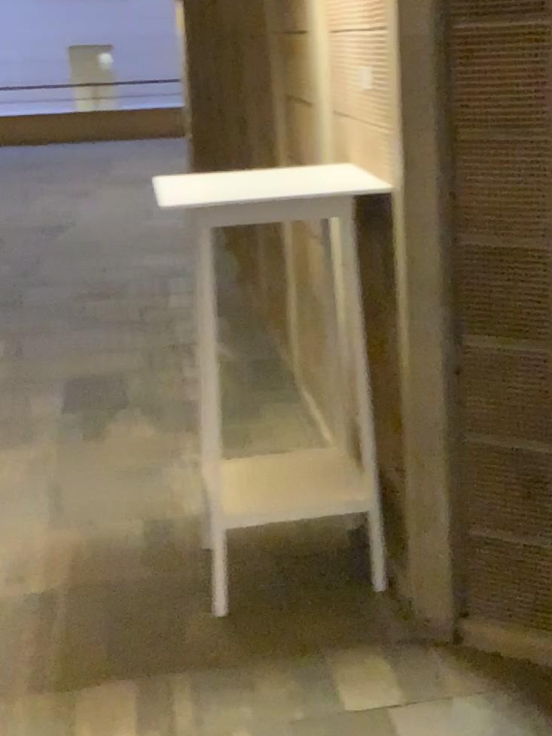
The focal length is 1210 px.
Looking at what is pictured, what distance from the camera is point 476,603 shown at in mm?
3124

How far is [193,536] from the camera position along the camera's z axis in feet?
12.9

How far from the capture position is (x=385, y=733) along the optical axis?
2777mm

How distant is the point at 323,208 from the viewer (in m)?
3.16

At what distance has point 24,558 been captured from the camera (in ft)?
12.7

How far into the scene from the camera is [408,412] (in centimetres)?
305

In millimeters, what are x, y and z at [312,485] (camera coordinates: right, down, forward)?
(113, 363, 3755)

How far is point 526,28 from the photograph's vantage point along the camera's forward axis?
2.64m

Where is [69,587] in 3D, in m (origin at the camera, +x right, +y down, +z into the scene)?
(-0.61, 0.65, 3.66)

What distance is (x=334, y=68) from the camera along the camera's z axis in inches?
139

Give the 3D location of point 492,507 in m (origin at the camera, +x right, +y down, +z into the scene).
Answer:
(0.55, 0.35, 3.02)

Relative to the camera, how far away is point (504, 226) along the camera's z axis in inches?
110

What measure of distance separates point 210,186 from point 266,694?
51.4 inches
